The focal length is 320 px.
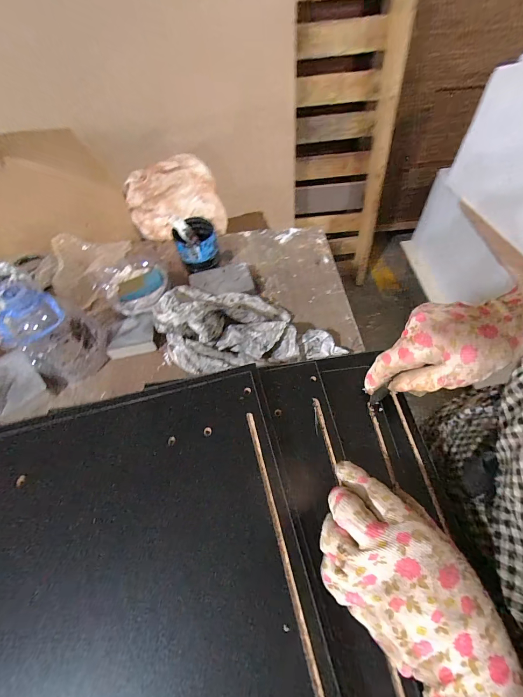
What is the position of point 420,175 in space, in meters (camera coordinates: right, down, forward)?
(0.810, -0.881, 1.613)

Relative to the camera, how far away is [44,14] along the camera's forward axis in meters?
0.81

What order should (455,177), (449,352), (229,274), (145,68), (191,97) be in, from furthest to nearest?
(455,177) → (191,97) → (145,68) → (229,274) → (449,352)

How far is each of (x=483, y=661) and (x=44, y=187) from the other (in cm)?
83.1

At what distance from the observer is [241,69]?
106.5cm

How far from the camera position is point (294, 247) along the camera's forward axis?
0.58 m

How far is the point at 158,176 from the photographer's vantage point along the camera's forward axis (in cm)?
55.8

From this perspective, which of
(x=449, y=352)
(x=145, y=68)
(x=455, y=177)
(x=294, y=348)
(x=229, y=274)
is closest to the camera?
(x=449, y=352)

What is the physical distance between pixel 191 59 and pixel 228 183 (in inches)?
14.93

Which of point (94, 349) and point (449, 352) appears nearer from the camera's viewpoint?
point (449, 352)

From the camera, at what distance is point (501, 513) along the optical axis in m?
0.24

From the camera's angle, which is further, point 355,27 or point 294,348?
point 355,27

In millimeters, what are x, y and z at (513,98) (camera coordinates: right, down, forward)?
(833, -827, 1046)

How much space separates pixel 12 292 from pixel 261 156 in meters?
1.20

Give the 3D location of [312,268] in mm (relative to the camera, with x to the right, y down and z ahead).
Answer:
(90, -139, 552)

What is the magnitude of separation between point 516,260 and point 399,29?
34.01 inches

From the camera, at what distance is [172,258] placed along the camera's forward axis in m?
0.58

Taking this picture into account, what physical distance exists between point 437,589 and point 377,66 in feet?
4.99

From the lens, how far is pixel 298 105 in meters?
1.17

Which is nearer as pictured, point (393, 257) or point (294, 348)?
point (294, 348)

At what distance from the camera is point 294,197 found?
1402 millimetres

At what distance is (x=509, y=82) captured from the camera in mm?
1032

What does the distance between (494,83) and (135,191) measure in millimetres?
1267
